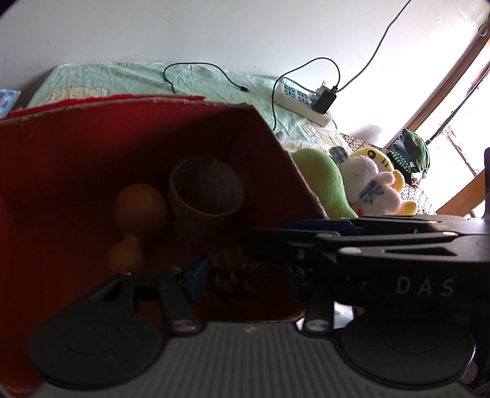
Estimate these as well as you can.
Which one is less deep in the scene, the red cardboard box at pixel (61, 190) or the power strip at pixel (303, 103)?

red cardboard box

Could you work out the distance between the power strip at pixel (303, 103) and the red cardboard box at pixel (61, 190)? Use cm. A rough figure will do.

57

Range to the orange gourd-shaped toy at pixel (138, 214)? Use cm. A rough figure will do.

19

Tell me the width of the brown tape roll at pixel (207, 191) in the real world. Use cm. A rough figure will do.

8

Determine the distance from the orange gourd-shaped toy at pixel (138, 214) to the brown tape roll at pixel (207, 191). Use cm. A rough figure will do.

11

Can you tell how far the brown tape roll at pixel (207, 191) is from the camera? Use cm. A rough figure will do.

28

